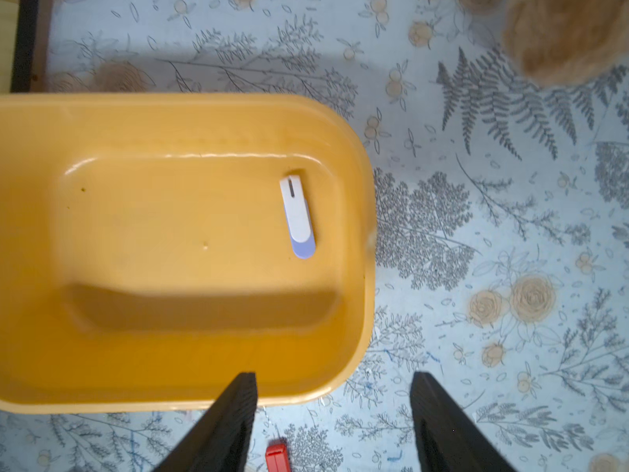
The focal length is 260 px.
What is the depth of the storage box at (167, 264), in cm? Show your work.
Actual size ≈ 16.5 cm
Opposite edges: (167, 94), (167, 410)
Apparent size = 410 − 94 = 316 px
Depth = focal length × actual size / apparent size = 260 × 16.5 / 316 = 13.6 cm
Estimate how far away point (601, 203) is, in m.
0.221
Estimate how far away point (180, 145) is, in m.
0.199
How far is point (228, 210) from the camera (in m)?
0.208
